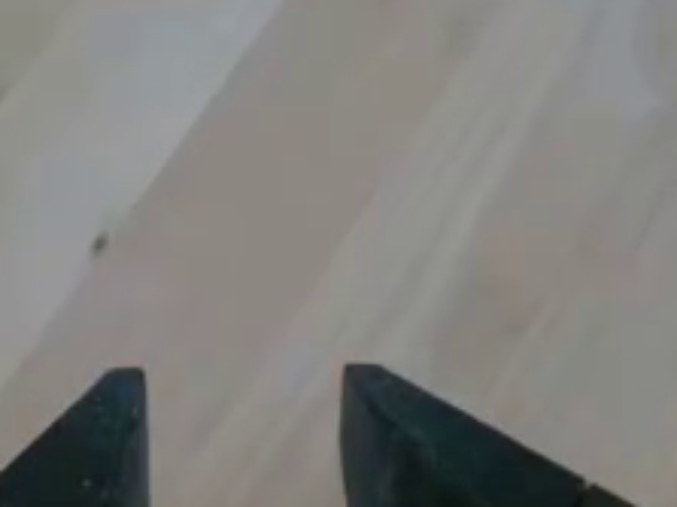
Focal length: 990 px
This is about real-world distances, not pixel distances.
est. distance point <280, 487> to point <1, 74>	13cm
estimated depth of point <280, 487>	23cm
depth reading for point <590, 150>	25cm
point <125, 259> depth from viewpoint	24cm
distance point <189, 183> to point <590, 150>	10cm
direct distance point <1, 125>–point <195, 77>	5cm
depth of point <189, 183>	24cm
